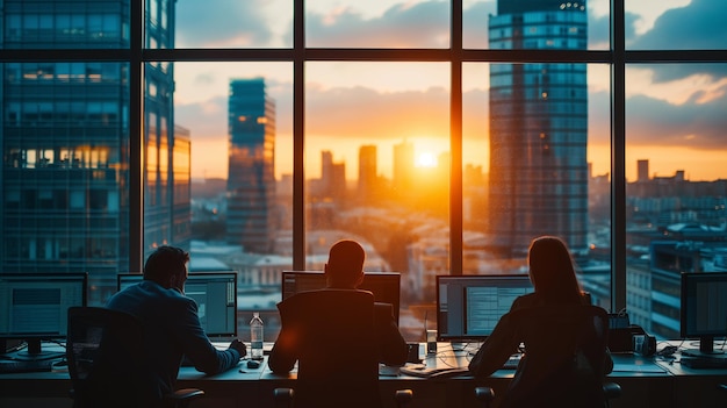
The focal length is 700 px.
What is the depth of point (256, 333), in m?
4.25
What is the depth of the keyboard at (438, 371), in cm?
375.8
